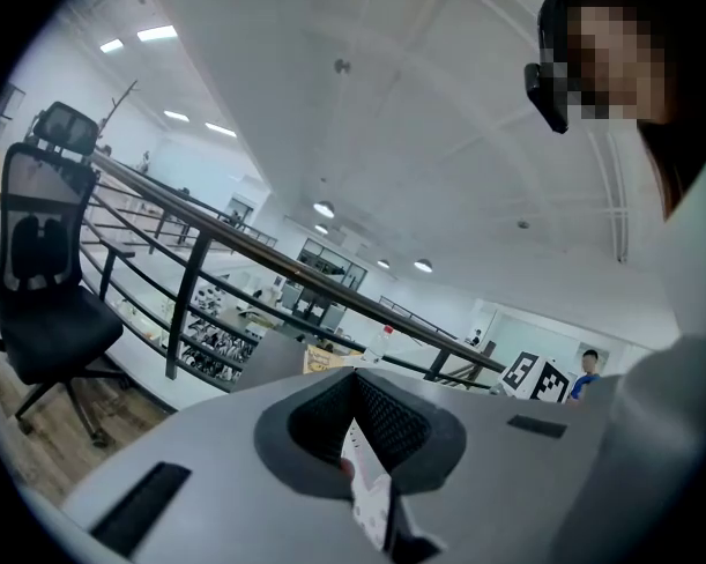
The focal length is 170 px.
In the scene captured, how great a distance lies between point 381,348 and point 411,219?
4948 mm

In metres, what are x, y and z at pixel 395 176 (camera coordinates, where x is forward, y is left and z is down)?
(3.572, -0.972, -2.408)

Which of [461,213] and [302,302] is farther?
[302,302]

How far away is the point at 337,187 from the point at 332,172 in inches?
22.78

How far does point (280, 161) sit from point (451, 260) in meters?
5.595

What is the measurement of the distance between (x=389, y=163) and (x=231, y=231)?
3760mm

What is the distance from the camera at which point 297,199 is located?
245.18 inches

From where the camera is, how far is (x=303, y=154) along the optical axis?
3813mm

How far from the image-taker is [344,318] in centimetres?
866.7

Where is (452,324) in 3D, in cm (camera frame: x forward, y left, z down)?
(469.8, -293.1, 124.7)

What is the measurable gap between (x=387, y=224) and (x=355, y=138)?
319.3 centimetres

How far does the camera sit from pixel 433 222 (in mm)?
4421

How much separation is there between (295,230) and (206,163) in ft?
13.228

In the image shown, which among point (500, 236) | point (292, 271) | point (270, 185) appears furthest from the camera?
point (270, 185)

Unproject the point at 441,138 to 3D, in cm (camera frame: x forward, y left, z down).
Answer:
(214.4, -141.7, -229.5)

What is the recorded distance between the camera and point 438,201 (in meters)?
3.624

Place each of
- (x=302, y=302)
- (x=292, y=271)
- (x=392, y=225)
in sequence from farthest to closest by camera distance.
1. (x=302, y=302)
2. (x=392, y=225)
3. (x=292, y=271)

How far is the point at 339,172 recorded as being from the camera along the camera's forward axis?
166.84 inches

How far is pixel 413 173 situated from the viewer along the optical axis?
10.692 ft

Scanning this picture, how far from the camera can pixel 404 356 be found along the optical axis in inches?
105.51

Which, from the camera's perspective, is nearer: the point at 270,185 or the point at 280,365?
the point at 280,365

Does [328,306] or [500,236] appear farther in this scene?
[328,306]

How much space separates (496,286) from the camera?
358.0 centimetres
